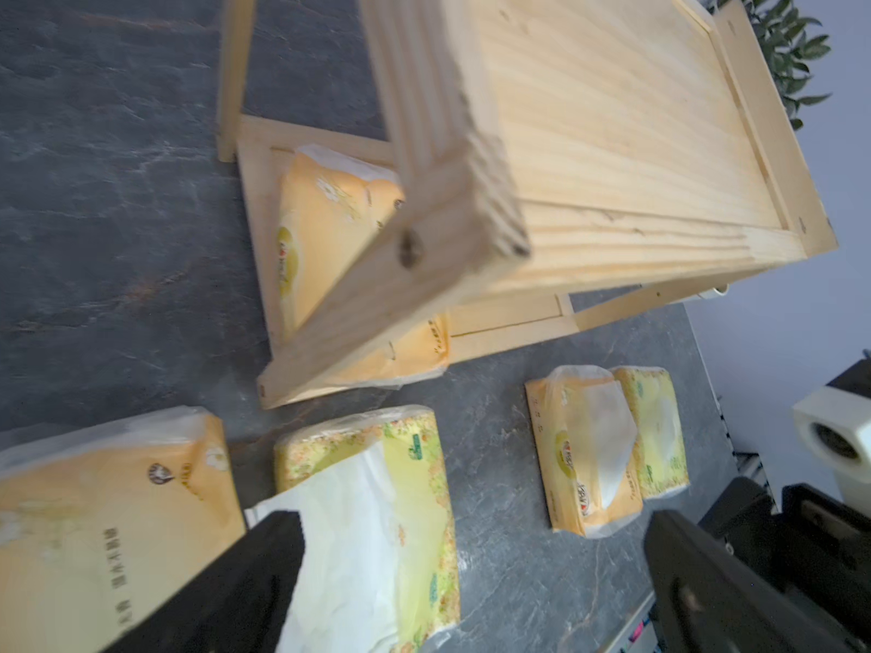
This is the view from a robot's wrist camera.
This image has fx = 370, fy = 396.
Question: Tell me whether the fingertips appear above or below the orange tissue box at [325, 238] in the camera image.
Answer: Below.

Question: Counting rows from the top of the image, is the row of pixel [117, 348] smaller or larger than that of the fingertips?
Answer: Smaller.

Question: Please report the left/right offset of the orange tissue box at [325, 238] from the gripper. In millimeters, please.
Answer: Left by 83mm.

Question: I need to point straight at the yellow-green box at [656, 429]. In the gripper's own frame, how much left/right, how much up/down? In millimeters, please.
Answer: Right by 203mm, down by 187mm.

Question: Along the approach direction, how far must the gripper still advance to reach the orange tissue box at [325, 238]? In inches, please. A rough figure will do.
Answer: 6in.

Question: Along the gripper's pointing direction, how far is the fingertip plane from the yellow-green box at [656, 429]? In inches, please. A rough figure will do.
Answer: 9in.

